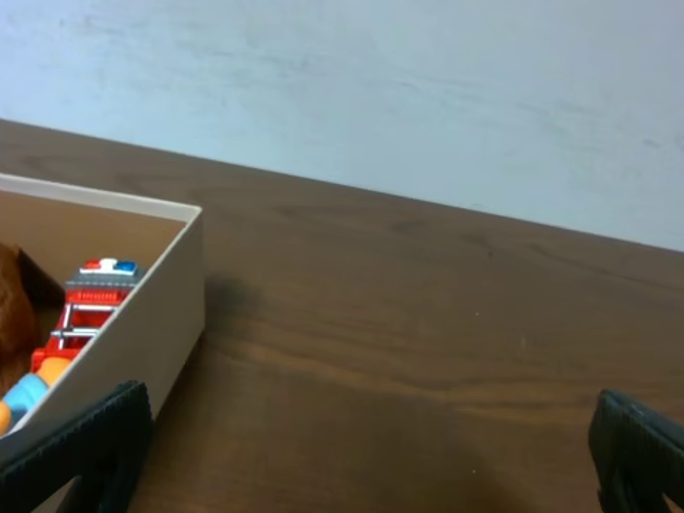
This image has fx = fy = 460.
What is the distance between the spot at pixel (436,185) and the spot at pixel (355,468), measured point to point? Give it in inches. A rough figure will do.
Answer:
16
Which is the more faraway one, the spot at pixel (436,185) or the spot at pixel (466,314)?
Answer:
spot at pixel (436,185)
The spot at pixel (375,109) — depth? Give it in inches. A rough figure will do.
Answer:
21
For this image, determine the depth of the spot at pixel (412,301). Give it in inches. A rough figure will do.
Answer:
16
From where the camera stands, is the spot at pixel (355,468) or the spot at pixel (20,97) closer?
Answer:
spot at pixel (355,468)
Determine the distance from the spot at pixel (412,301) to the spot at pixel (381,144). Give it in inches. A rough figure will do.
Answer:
9
